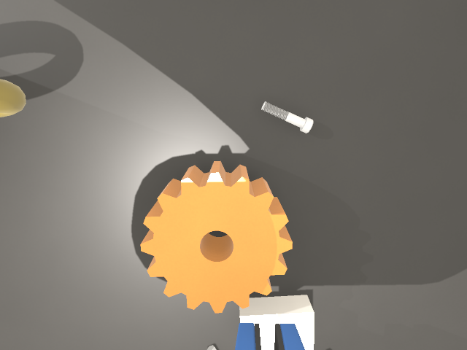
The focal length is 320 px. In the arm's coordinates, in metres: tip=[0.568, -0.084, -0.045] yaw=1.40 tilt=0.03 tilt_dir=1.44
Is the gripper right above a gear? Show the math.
Gear: pixel (217, 257)
Where the gripper would land: (257, 285)
Gap right in the image ≈ -0.019 m
Gap up in the image ≈ 0.025 m
Image right, in the arm's axes = (cos(yaw), sin(yaw)) = (cos(1.40), sin(1.40)) = (0.170, 0.985)
Image up, in the arm's axes = (-sin(yaw), cos(yaw)) = (-0.985, 0.170)
Move = gap right × image right + gap up × image up = -0.019 × (0.170, 0.985) + 0.025 × (-0.985, 0.170) = (-0.028, -0.014) m
Target = tip + move = (0.568, -0.084) + (-0.028, -0.014) = (0.540, -0.098) m
Distance to move = √((-0.028)² + (-0.014)²) = 0.031 m
Lined up (within 0.02 m)? 0.031 ≥ 0.02, so no
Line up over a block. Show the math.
Block: pixel (279, 313)
Where the gripper would land: (257, 285)
Gap right in the image ≈ 0.009 m
Gap up in the image ≈ -0.006 m
Image right, in the arm's axes = (cos(yaw), sin(yaw)) = (cos(1.40), sin(1.40)) = (0.170, 0.985)
Image up, in the arm's axes = (-sin(yaw), cos(yaw)) = (-0.985, 0.170)
Move = gap right × image right + gap up × image up = 0.009 × (0.170, 0.985) + (-0.006) × (-0.985, 0.170) = (0.007, 0.008) m
Target = tip + move = (0.568, -0.084) + (0.007, 0.008) = (0.575, -0.076) m
Distance to move = √(0.007² + 0.008²) = 0.011 m
Lined up to begin with (within 0.02 m)? 0.011 < 0.02, so yes
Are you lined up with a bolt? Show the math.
Bolt: pixel (289, 117)
Where the gripper would land: (257, 285)
Gap right in the image ≈ 0.011 m
Gap up in the image ≈ 0.081 m
Image right, in the arm's axes = (cos(yaw), sin(yaw)) = (cos(1.40), sin(1.40)) = (0.170, 0.985)
Image up, in the arm's axes = (-sin(yaw), cos(yaw)) = (-0.985, 0.170)
Move = gap right × image right + gap up × image up = 0.011 × (0.170, 0.985) + 0.081 × (-0.985, 0.170) = (-0.078, 0.025) m
Target = tip + move = (0.568, -0.084) + (-0.078, 0.025) = (0.490, -0.059) m
Distance to move = √((-0.078)² + 0.025²) = 0.082 m
Lined up (within 0.02 m)? 0.082 ≥ 0.02, so no
